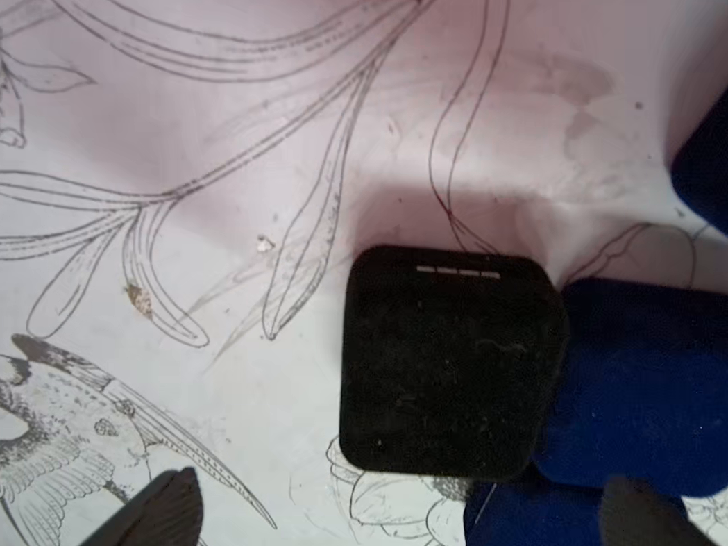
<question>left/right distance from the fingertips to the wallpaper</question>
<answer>left: 60mm</answer>
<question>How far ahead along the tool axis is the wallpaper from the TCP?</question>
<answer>49mm</answer>
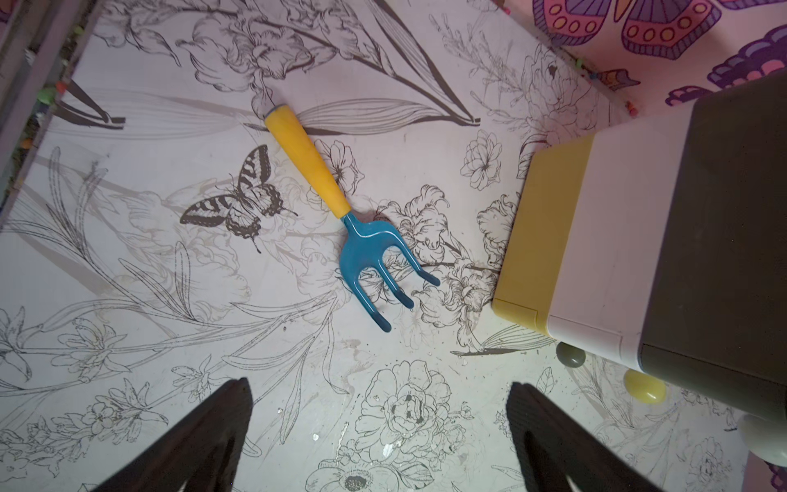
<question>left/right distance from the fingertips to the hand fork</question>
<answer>left: 8mm</answer>
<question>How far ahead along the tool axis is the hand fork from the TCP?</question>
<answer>184mm</answer>
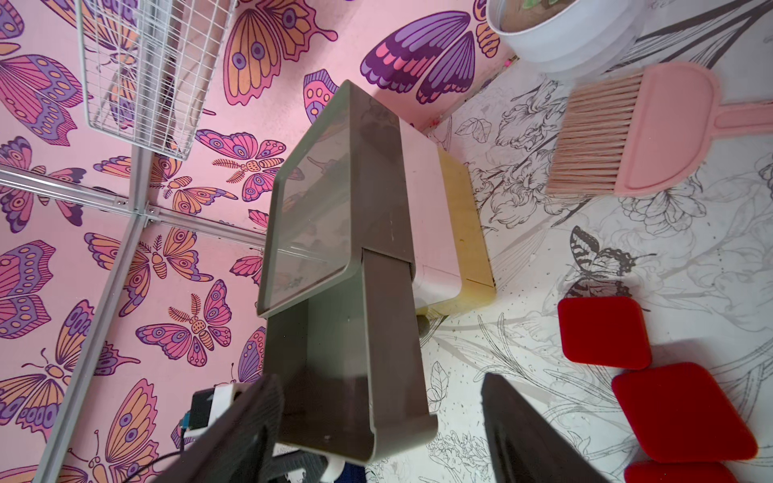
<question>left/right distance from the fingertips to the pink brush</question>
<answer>right: 244mm</answer>
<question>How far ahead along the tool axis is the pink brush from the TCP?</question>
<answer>210mm</answer>
